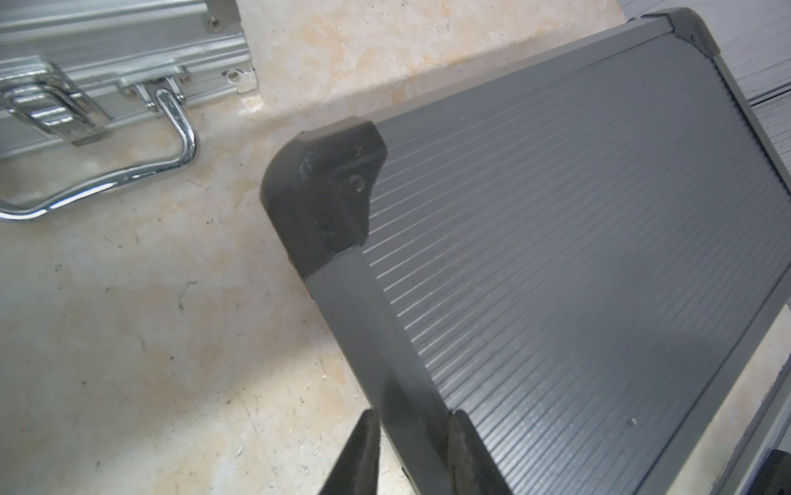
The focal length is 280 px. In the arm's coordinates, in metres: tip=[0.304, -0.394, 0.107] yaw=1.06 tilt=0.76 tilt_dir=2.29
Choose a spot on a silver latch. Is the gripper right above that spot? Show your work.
Silver latch: pixel (75, 114)
Going straight down, the gripper lands at: (399, 409)
Gap right in the image ≈ -0.151 m
Gap up in the image ≈ 0.123 m
Image right, in the arm's axes = (cos(yaw), sin(yaw)) = (cos(1.06), sin(1.06)) = (0.489, 0.872)
Image up, in the arm's axes = (-sin(yaw), cos(yaw)) = (-0.872, 0.489)
Move = gap right × image right + gap up × image up = -0.151 × (0.489, 0.872) + 0.123 × (-0.872, 0.489) = (-0.181, -0.072) m
New position = tip + move = (0.304, -0.394) + (-0.181, -0.072) = (0.123, -0.466) m
Distance to move = √((-0.181)² + (-0.072)²) = 0.195 m
Lined up (within 0.02 m)? 0.195 ≥ 0.02, so no
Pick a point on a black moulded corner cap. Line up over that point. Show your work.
Black moulded corner cap: pixel (322, 172)
Going straight down, the gripper lands at: (399, 409)
Gap right in the image ≈ -0.031 m
Gap up in the image ≈ 0.076 m
Image right, in the arm's axes = (cos(yaw), sin(yaw)) = (cos(1.06), sin(1.06)) = (0.489, 0.872)
Image up, in the arm's axes = (-sin(yaw), cos(yaw)) = (-0.872, 0.489)
Move = gap right × image right + gap up × image up = -0.031 × (0.489, 0.872) + 0.076 × (-0.872, 0.489) = (-0.081, 0.010) m
New position = tip + move = (0.304, -0.394) + (-0.081, 0.010) = (0.223, -0.384) m
Distance to move = √((-0.081)² + 0.010²) = 0.082 m
Already lined up (within 0.02 m)? 0.082 ≥ 0.02, so no
